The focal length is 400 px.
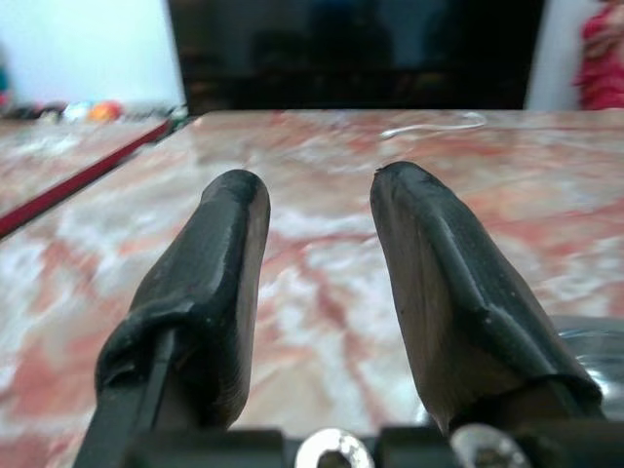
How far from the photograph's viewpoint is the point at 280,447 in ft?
0.166

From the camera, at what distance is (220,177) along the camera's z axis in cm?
8.9

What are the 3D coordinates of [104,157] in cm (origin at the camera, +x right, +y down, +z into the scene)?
(-37.3, -13.1, 71.8)

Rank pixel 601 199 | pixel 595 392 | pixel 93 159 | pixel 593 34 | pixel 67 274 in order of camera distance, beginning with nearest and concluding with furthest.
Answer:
pixel 595 392 → pixel 67 274 → pixel 601 199 → pixel 93 159 → pixel 593 34

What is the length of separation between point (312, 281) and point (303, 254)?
0.134 ft

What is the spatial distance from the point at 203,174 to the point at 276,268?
0.282 meters

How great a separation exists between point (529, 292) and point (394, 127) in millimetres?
727

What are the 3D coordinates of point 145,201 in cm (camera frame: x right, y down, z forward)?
(-20.0, -3.4, 48.3)

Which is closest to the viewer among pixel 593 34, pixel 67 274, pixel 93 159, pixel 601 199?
pixel 67 274

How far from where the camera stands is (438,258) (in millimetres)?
64

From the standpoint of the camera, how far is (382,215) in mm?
98

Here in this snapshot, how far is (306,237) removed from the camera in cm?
38.0

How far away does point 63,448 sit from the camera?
204 mm

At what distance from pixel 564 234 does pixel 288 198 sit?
28.7cm

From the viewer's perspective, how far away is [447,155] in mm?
586

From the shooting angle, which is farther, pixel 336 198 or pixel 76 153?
pixel 76 153

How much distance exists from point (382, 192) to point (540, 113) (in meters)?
0.927

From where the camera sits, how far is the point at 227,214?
72 mm

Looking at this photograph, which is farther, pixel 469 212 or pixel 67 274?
pixel 67 274

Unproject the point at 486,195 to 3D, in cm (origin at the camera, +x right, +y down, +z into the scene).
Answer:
(20.6, -3.9, 45.3)

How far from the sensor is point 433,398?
7.5 cm

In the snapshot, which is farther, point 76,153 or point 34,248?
point 76,153
